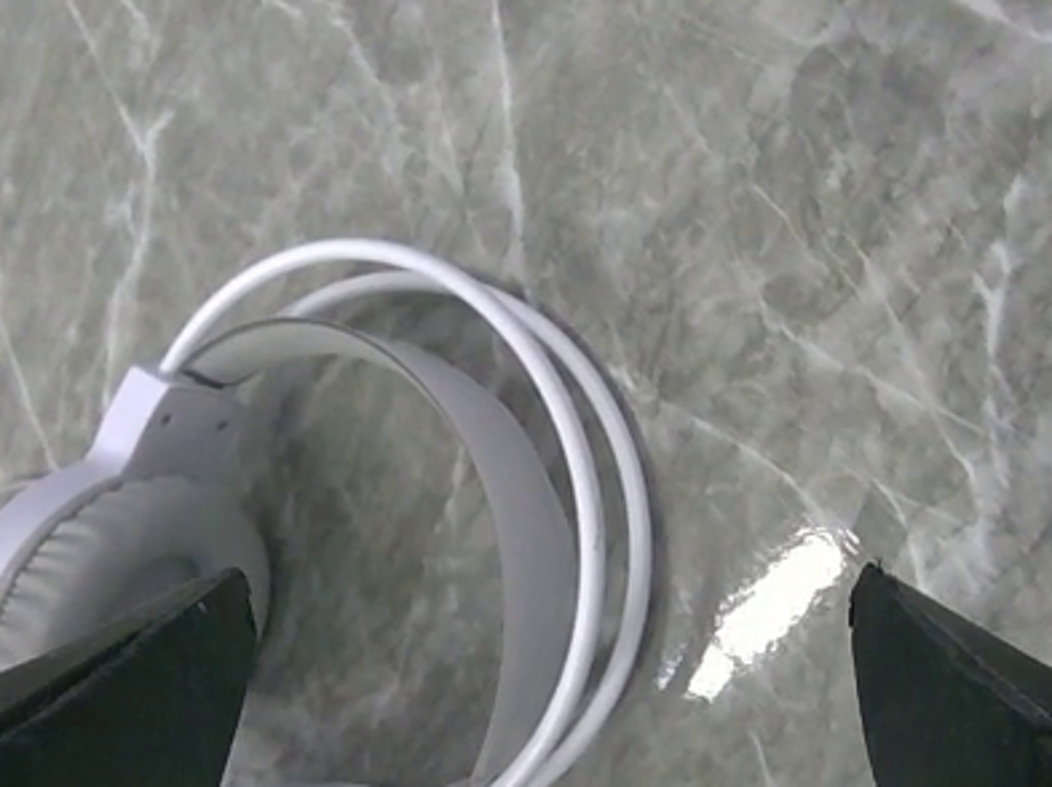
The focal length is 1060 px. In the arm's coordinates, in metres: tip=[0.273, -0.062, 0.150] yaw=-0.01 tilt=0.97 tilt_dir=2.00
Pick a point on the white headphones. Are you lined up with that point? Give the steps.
White headphones: pixel (143, 517)
Spot straight below the gripper: (864, 522)
Gap right in the picture: about -0.202 m
Gap up in the picture: about -0.002 m
Picture right, in the arm's axes = (cos(yaw), sin(yaw)) = (cos(-0.01), sin(-0.01)) = (1.000, -0.010)
Picture up, in the arm's axes = (-sin(yaw), cos(yaw)) = (0.010, 1.000)
Move = gap right * picture right + gap up * picture up = -0.202 * (1.000, -0.010) + (-0.002) * (0.010, 1.000) = (-0.202, 0.000) m
Target = tip + move = (0.273, -0.062) + (-0.202, 0.000) = (0.071, -0.062) m
Distance to move = sqrt((-0.202)^2 + 0.000^2) = 0.202 m
Lined up (within 0.02 m)? 0.202 >= 0.02, so no
